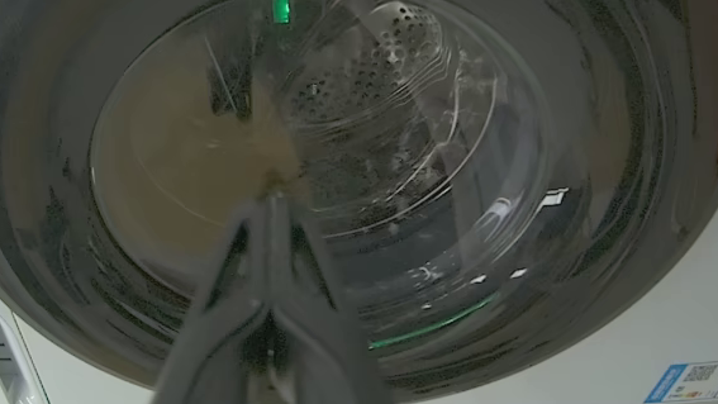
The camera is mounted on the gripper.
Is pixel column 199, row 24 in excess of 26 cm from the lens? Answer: yep
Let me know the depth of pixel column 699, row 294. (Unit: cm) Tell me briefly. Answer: Pixel column 699, row 294 sits 55.4 cm from the camera.
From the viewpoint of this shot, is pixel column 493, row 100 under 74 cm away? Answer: yep
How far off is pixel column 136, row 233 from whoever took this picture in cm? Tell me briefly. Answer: Pixel column 136, row 233 sits 44.1 cm from the camera.
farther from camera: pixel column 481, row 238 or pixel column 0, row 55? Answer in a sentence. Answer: Between pixel column 481, row 238 and pixel column 0, row 55, the greater distance from the camera belongs to pixel column 481, row 238.
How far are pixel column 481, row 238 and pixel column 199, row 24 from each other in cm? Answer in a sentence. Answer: The segment joining pixel column 481, row 238 and pixel column 199, row 24 has a length of 26.1 cm.
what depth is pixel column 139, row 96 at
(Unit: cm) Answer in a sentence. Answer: Looking through the camera, pixel column 139, row 96 is about 36.5 cm away.
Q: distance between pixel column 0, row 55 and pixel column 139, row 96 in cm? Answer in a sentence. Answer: The segment joining pixel column 0, row 55 and pixel column 139, row 96 has a length of 8.4 cm.
